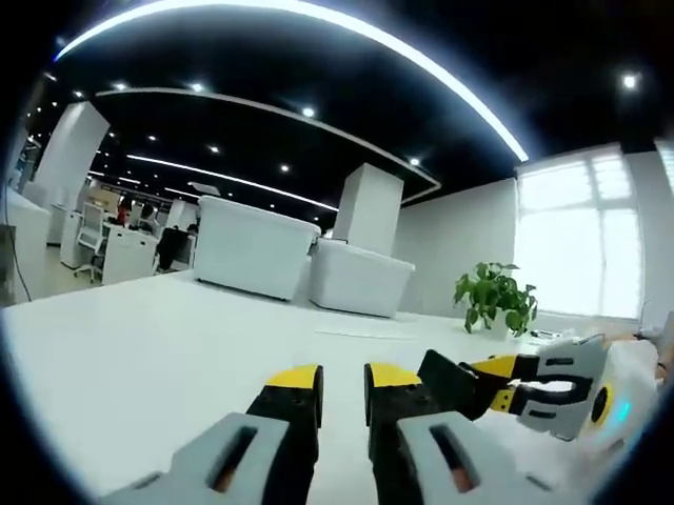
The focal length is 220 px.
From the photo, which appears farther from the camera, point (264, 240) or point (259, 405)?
point (264, 240)

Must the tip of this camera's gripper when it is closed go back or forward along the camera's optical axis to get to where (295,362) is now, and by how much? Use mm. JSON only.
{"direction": "forward", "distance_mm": 145}

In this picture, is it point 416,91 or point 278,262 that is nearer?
point 278,262

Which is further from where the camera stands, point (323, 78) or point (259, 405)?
point (323, 78)

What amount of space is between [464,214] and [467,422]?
11.717 feet

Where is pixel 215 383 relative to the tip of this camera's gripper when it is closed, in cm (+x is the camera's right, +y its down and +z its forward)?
(-11.7, 6.7, 3.2)

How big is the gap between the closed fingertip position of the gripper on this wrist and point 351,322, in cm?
55.1

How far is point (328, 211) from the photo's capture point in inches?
227.55

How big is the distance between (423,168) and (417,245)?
1.423 metres

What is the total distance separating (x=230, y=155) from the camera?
3.862 m

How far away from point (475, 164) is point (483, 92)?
138.4 cm

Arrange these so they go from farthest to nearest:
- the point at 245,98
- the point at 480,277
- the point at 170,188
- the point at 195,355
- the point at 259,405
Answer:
the point at 170,188
the point at 245,98
the point at 480,277
the point at 195,355
the point at 259,405

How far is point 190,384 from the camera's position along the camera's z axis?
0.136m

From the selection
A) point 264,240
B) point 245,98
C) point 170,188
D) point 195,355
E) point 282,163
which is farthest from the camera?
point 170,188

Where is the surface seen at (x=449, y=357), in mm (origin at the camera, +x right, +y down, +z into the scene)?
(234, 224, 420)

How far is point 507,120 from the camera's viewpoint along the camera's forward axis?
1667 mm

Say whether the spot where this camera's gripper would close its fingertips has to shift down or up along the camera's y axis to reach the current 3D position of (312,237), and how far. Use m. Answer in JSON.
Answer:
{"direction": "up", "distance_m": 0.116}

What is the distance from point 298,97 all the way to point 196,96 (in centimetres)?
176.9

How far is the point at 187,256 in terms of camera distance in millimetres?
1904

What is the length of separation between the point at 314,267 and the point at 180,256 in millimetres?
1811

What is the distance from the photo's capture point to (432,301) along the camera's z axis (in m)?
3.255

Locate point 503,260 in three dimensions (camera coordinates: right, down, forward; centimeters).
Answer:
(196.6, 4.7, 222.6)

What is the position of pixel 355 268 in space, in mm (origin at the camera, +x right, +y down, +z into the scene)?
(42, 45, 818)

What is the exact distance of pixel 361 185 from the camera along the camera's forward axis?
318.8 cm

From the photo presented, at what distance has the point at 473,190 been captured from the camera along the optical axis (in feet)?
9.652

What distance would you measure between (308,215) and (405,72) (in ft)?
14.573

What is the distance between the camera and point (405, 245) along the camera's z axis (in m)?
4.290
